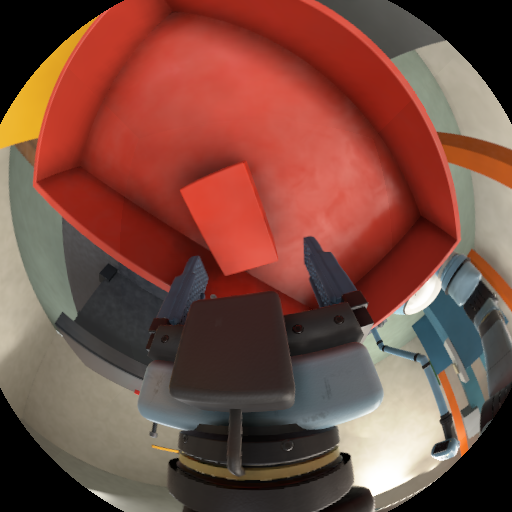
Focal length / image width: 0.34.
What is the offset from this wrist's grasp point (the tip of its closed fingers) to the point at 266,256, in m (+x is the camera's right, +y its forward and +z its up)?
(0.013, 0.011, 0.002)

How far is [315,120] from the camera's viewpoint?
13.7 centimetres

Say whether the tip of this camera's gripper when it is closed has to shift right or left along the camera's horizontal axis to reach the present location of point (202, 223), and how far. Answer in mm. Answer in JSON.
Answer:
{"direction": "left", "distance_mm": 45}

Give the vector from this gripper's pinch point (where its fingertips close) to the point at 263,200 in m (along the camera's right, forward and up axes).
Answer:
(0.012, 0.030, 0.065)

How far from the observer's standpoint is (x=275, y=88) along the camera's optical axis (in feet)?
0.385

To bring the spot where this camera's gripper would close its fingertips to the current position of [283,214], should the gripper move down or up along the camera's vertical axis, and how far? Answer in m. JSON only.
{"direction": "up", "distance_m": 0.051}

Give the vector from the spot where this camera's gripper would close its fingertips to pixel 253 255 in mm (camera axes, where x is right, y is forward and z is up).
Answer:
(1, 10, 3)

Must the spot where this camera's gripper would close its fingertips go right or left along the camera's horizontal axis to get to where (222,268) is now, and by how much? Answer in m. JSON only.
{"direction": "left", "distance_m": 0.031}

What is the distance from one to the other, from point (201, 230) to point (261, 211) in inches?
2.24

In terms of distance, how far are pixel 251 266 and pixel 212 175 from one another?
0.095 meters

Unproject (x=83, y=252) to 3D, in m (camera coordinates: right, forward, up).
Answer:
(-1.751, 1.139, 0.036)

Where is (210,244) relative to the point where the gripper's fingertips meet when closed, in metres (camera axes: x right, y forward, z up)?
(-0.040, 0.002, 0.014)

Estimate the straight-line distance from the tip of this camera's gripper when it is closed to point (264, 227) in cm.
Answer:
3.1

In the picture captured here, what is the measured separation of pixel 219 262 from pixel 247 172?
0.298 feet

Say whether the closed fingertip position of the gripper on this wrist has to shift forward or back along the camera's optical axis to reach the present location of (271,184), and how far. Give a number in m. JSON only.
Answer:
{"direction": "forward", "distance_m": 0.020}

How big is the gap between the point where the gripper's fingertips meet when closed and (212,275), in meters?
0.060

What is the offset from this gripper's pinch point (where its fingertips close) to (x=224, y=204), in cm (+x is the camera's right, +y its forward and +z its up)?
(-2.3, -1.8, 4.6)

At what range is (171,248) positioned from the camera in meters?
0.177

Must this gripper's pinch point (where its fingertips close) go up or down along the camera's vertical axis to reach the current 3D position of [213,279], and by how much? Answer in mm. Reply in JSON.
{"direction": "down", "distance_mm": 23}

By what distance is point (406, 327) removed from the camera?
87.65 inches
